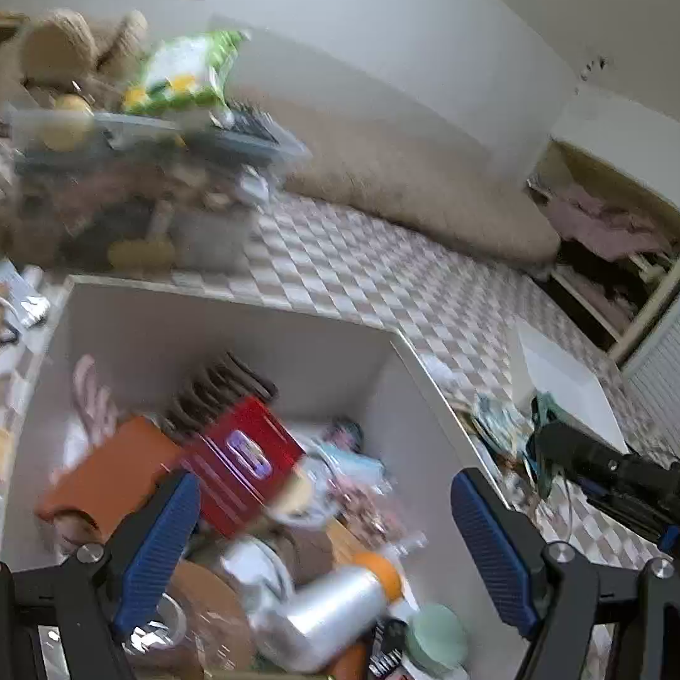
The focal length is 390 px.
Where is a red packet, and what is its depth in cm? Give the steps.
Pixel: (243, 458)
Endpoints: (207, 430), (268, 501)
Apparent size = sqrt((268 - 207)**2 + (501 - 430)**2) = 94 px
Physical size ~ 5.6 cm
Distance from the camera = focal length * physical size / apparent size = 390 * 5.6 / 94 = 23.2 cm
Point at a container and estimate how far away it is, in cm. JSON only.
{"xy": [149, 336], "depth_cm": 24.9}
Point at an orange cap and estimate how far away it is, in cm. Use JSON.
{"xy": [376, 563], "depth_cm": 21.4}
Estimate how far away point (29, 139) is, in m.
0.252
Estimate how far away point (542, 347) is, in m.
0.789
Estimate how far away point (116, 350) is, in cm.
24.5
